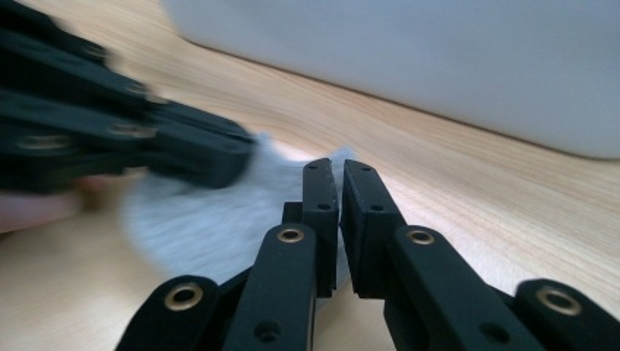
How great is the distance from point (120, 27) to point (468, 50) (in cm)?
25.5

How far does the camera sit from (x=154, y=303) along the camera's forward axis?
55mm

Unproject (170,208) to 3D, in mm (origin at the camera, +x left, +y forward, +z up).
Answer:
(51, 117, -12)

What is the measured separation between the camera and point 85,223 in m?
0.147

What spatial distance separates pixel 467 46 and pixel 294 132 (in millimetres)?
88

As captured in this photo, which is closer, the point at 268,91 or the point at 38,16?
the point at 38,16

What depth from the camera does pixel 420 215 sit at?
13.6 cm

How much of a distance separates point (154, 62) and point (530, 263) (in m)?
0.243

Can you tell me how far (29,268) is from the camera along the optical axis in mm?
136

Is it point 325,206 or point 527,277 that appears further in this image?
point 527,277

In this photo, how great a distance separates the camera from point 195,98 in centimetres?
19.2

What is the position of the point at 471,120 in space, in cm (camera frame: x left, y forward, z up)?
(-8.1, 15.7, 2.8)

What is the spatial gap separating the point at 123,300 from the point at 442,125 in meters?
0.167

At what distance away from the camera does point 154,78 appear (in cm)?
20.8

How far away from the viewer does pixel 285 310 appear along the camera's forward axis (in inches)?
2.01

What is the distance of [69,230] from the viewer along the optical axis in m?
0.146

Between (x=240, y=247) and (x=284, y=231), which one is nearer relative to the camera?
(x=284, y=231)
